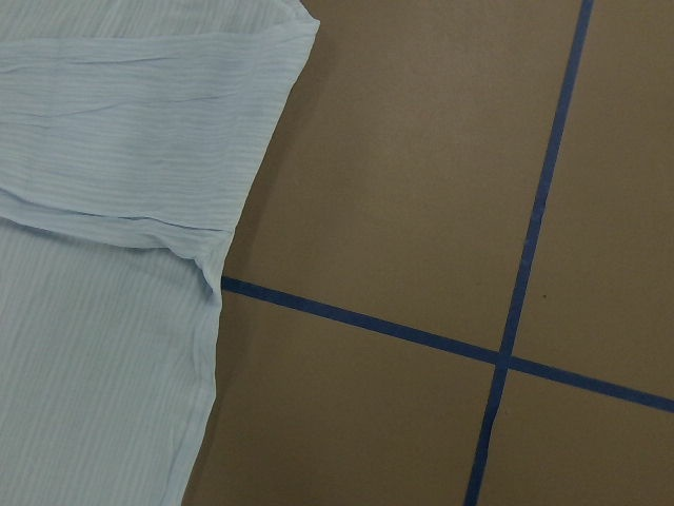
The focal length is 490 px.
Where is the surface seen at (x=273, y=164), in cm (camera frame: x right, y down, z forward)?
(-5.0, -6.6, 37.2)

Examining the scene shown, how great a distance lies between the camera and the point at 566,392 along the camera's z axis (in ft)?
1.240

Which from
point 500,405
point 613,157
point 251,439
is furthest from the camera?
point 613,157

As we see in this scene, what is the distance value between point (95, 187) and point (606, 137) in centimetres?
40.4

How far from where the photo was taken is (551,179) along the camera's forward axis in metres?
0.394

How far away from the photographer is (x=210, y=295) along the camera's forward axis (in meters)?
0.354

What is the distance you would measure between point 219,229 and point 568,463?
1.043 ft

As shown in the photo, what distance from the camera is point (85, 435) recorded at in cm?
33.6

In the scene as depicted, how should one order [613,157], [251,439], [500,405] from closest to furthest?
1. [251,439]
2. [500,405]
3. [613,157]

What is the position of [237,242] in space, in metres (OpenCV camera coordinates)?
(-0.075, -0.006, 0.362)

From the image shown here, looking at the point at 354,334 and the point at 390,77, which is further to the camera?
the point at 390,77

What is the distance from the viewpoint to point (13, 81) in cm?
35.3

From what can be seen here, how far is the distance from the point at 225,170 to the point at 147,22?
13.1 cm

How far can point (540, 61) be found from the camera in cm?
40.4

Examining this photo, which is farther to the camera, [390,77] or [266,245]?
[390,77]

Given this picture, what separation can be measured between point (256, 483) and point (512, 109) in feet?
1.144

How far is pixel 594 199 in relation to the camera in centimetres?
39.7

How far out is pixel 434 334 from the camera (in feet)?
1.219

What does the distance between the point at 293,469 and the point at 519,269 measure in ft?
0.750

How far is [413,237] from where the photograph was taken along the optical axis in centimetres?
37.7

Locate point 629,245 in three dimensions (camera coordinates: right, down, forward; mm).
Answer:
(237, -5, 396)

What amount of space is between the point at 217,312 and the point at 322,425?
112mm

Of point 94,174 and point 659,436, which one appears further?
point 659,436
